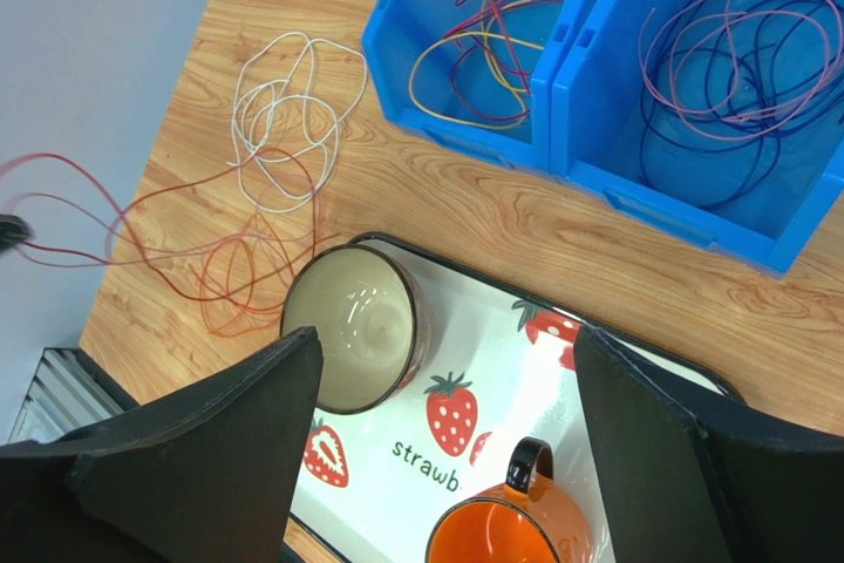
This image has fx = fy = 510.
Operator: If I push the blue bin at x=591, y=169 from its right side, will it move away from the centre or toward the centre of the photo?
Robot: toward the centre
Operator: Suppose a sheet of paper hides the photo's left half. Would most of the blue bin at x=591, y=169 be hidden?
Robot: no
